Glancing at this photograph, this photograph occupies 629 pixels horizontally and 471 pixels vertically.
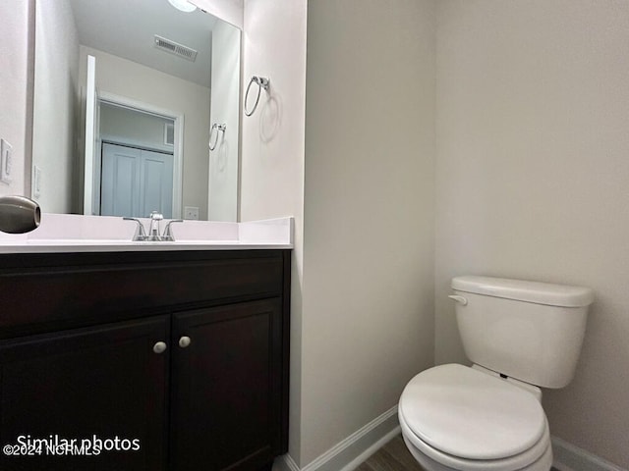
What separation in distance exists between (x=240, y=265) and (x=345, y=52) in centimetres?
93

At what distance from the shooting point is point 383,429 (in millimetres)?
1225

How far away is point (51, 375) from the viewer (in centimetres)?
62

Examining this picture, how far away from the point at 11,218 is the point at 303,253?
2.32 feet

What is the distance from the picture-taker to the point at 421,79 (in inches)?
55.7

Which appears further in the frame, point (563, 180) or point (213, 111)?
point (213, 111)

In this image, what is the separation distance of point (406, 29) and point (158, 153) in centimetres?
134

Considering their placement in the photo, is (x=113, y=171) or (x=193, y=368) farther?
(x=113, y=171)

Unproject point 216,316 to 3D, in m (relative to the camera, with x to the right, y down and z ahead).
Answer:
(-0.30, 0.25, 0.85)

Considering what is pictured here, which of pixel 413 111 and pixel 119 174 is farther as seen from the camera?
pixel 413 111

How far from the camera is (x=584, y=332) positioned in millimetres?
924

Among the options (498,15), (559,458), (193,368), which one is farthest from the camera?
(498,15)

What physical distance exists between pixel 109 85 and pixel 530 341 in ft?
6.31

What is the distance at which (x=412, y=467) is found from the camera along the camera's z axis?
3.58 feet

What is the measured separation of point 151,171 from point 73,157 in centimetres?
27

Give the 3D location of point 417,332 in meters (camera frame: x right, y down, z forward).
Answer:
(0.53, 0.50, 1.40)

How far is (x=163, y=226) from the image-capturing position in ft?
4.05

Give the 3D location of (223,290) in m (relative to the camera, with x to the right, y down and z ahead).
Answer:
(-0.29, 0.18, 0.87)

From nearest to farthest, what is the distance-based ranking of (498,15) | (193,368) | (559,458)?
(193,368), (559,458), (498,15)

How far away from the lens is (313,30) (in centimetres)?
99

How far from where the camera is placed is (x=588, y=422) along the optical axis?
1021 mm

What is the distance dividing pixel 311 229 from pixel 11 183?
0.92 metres

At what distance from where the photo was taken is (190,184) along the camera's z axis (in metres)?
1.36
